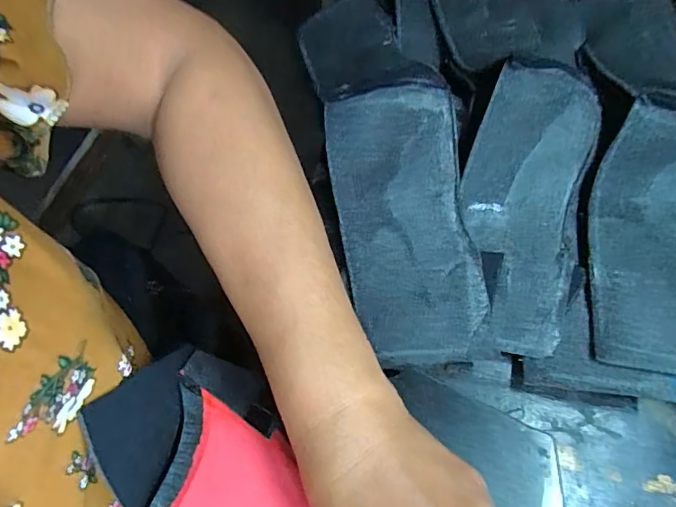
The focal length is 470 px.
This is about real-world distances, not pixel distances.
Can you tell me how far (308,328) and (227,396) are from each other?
0.080m

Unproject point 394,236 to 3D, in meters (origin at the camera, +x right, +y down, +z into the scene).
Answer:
(0.040, -0.012, 0.338)

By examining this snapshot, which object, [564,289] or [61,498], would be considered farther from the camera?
[564,289]

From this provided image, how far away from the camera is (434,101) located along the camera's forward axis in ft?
1.123

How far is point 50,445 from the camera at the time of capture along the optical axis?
0.211 meters

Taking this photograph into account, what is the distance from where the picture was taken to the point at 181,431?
0.832ft

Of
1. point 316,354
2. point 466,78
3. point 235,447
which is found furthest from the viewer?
point 466,78

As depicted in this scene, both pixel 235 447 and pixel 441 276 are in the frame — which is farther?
pixel 441 276

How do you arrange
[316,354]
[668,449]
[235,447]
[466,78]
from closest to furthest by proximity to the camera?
1. [316,354]
2. [235,447]
3. [668,449]
4. [466,78]

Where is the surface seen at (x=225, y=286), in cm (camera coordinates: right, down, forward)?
(-5.9, 1.8, 25.0)

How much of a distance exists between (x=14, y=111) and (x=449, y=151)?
260mm

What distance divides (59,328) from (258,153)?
121mm

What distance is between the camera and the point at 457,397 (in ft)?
0.949

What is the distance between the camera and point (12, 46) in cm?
16.9

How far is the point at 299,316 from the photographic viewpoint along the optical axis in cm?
22.9

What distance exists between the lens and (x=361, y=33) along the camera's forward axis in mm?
447

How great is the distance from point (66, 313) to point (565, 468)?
29.1 centimetres

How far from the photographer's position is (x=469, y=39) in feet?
1.382

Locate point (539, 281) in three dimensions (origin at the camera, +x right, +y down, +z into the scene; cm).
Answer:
(13.8, 1.9, 32.6)

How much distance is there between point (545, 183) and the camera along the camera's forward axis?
1.123 feet

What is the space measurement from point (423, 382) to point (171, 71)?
225 millimetres

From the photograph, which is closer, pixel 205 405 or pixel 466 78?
pixel 205 405

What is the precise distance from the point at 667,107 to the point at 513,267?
15.5 cm
